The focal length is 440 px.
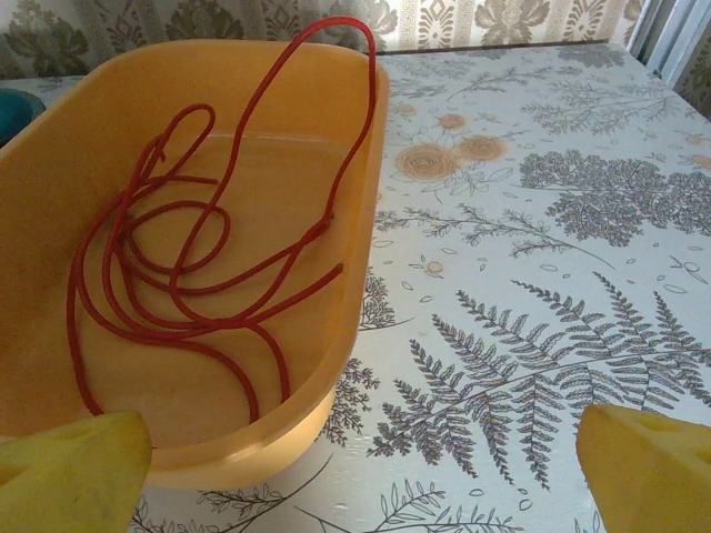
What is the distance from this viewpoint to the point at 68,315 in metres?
0.200

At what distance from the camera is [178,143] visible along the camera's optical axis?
0.927 ft

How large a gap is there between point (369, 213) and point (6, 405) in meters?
0.162

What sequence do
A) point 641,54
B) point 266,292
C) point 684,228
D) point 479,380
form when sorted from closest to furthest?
1. point 479,380
2. point 266,292
3. point 684,228
4. point 641,54

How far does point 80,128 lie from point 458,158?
8.83 inches

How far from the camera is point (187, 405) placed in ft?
0.576

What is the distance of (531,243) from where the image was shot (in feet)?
0.770

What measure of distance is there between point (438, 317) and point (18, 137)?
211mm

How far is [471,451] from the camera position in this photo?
6.45 inches

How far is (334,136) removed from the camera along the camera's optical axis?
27.7 centimetres

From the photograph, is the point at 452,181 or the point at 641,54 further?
the point at 641,54

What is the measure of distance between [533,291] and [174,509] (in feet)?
0.589

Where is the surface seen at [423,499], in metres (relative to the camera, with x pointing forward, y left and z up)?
(0.153, -0.023, -0.083)

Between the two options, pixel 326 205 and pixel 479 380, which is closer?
pixel 479 380

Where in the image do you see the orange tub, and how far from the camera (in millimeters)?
(361, 200), 160 millimeters

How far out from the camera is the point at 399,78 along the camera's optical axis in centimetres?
36.8

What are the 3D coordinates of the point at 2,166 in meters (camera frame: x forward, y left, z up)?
(0.184, 0.153, 0.043)

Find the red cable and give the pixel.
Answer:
(203,292)

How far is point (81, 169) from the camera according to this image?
9.15 inches
